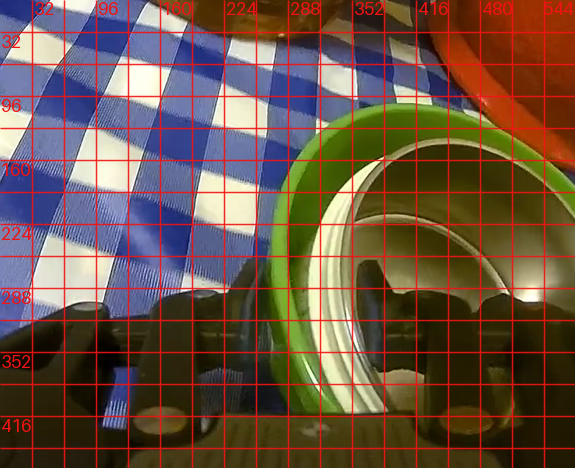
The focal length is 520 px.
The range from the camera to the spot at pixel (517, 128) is 33cm.
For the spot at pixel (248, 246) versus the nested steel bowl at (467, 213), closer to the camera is the nested steel bowl at (467, 213).
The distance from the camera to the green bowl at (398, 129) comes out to 18cm.
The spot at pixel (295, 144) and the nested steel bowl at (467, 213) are 10cm apart.
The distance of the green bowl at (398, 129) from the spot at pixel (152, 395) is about 13cm.
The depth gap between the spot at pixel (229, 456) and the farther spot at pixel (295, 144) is 20cm.
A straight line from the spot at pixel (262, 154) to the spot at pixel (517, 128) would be 19cm long.
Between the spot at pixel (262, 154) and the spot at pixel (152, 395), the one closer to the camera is the spot at pixel (152, 395).
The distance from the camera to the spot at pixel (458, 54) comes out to 35cm.
